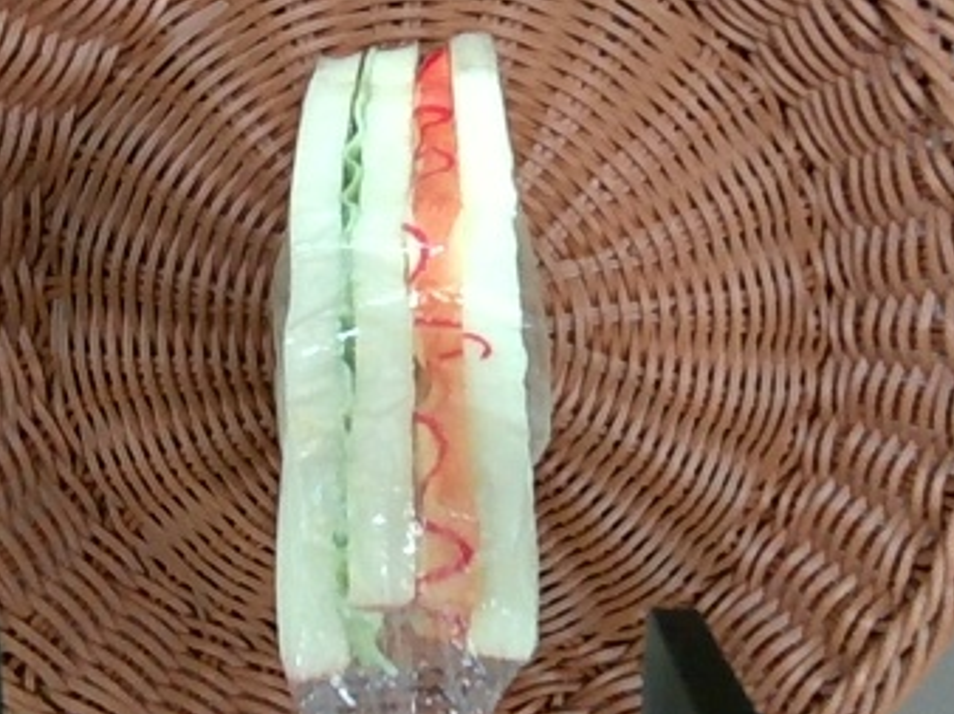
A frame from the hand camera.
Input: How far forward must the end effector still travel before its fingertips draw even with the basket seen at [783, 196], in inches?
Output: 5.5 in
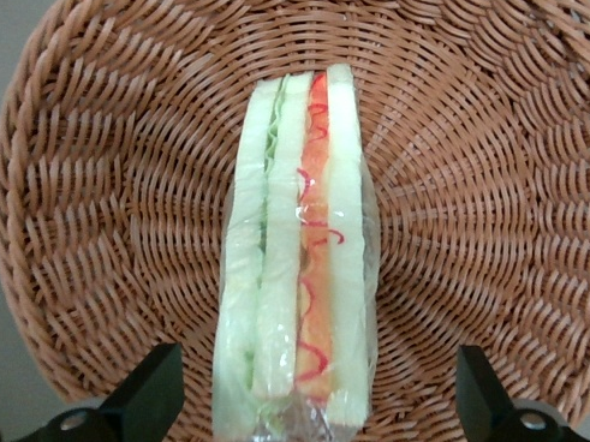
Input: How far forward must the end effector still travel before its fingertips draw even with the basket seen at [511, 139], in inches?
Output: 3.3 in
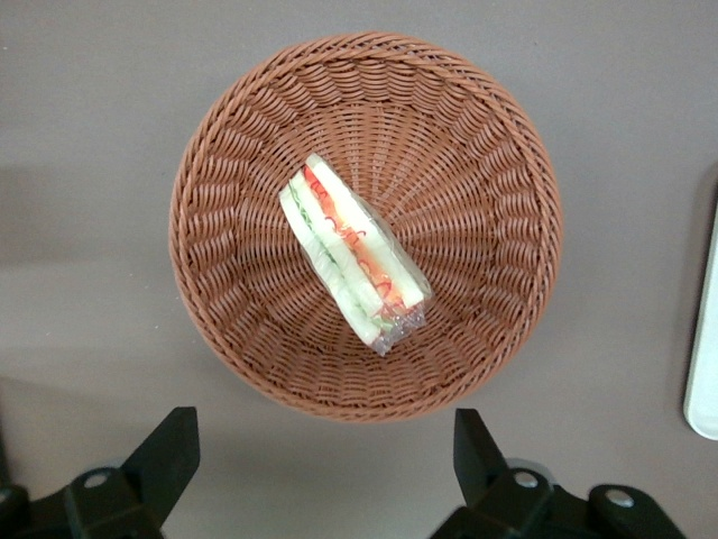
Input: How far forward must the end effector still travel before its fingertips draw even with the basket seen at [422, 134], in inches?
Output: 8.0 in
